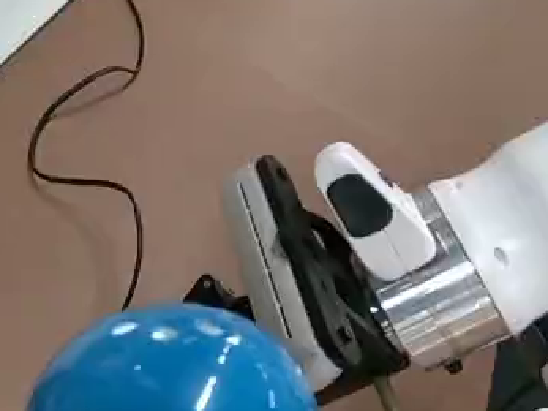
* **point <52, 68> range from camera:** 22.4 inches.
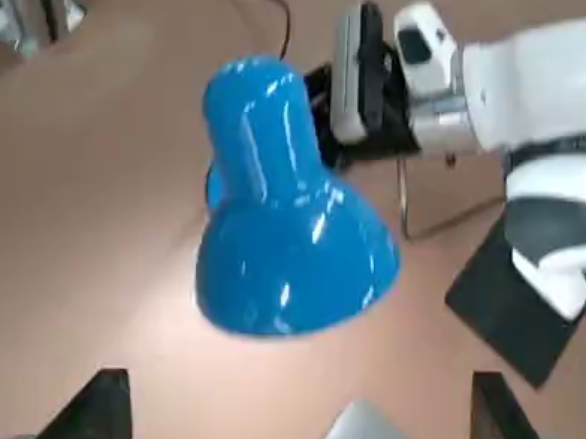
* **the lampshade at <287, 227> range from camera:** 10.6 inches.
